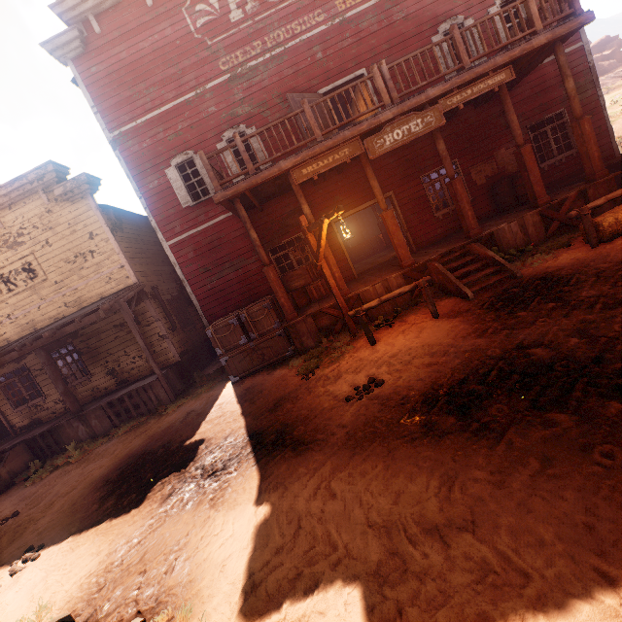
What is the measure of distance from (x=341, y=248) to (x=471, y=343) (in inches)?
279

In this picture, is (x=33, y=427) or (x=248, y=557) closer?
(x=248, y=557)

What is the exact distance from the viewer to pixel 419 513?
2.63 m

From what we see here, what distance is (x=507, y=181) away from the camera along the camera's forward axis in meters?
10.4

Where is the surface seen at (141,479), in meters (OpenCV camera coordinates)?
(-3.14, 3.12, 5.75)

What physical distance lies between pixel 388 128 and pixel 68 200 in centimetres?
1086

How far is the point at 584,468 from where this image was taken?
2363mm

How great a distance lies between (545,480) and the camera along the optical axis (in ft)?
7.93

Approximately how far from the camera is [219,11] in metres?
10.2

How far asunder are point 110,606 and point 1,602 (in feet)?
7.47

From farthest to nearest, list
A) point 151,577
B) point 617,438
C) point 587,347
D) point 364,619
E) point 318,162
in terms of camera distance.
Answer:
point 318,162 > point 587,347 > point 151,577 > point 617,438 > point 364,619

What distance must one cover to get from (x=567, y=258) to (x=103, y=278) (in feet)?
45.5

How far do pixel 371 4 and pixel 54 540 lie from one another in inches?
625

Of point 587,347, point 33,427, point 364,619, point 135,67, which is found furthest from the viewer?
point 33,427

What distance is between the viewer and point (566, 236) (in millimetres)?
7859

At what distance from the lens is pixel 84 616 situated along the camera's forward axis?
3.20 metres

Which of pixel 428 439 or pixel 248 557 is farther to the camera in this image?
pixel 428 439

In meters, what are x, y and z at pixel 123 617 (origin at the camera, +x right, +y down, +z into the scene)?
(-1.78, 2.92, 2.96)

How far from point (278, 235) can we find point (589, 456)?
33.4 feet

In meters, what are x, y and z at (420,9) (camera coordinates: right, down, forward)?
(3.60, -9.93, 10.23)

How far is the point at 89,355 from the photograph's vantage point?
1172 cm

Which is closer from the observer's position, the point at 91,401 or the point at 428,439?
the point at 428,439

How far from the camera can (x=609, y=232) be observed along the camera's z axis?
6.52m
